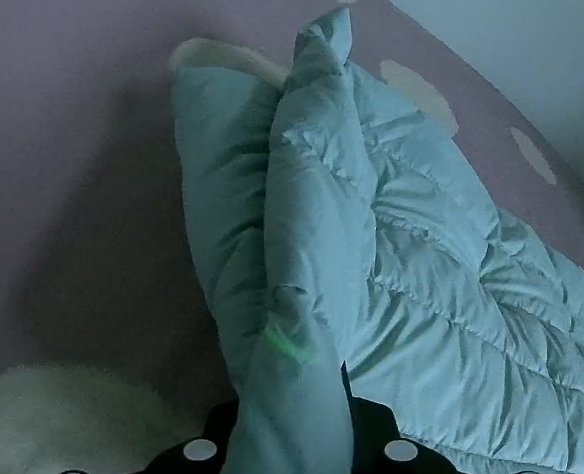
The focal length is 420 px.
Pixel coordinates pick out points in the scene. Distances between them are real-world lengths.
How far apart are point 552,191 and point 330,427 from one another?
0.611m

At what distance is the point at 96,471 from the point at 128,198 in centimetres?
11.2

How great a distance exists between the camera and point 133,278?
158 millimetres

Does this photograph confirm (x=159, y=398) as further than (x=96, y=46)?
No

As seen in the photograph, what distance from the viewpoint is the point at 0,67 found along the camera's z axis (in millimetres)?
164

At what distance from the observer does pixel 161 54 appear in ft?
0.774

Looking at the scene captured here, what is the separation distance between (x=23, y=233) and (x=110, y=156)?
0.186ft

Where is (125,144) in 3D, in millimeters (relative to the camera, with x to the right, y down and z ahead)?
(-79, -45, 187)

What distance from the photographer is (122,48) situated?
0.724 ft

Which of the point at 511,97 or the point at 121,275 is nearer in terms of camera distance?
the point at 121,275

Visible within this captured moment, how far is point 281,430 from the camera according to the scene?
76 mm

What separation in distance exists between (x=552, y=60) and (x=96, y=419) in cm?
79.6

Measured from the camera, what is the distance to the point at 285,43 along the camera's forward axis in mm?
324

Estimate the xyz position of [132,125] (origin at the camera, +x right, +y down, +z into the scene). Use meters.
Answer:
(-0.079, -0.057, 0.195)

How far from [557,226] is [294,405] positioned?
1.783ft

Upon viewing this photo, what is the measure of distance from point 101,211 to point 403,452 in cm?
14.6

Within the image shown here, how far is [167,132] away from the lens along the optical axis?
205 millimetres

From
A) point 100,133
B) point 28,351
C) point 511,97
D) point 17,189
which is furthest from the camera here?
point 511,97

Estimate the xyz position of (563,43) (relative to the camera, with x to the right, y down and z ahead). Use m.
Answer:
(0.461, -0.349, 0.564)

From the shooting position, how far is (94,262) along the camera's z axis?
5.99 inches

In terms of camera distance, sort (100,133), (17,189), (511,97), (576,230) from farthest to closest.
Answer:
(511,97)
(576,230)
(100,133)
(17,189)

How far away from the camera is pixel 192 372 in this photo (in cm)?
15.1

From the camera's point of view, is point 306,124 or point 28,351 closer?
point 28,351
